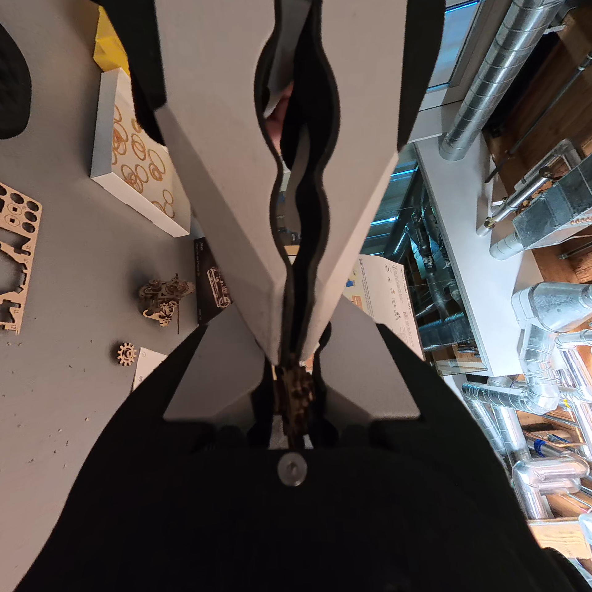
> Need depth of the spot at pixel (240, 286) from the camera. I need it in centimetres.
6.2cm.
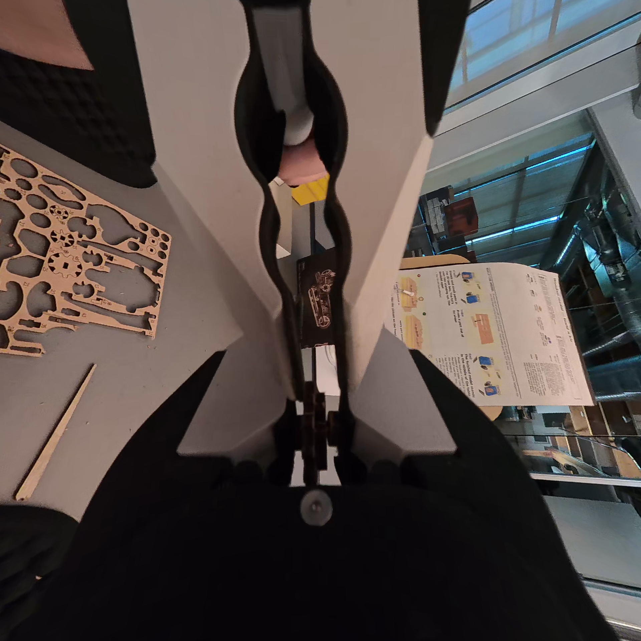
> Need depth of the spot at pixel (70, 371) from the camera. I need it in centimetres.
23.3cm.
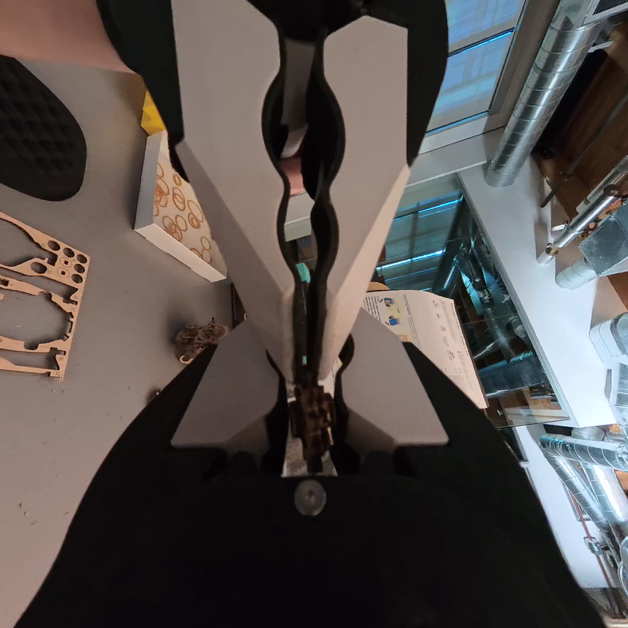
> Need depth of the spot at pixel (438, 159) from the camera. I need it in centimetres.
318.3cm.
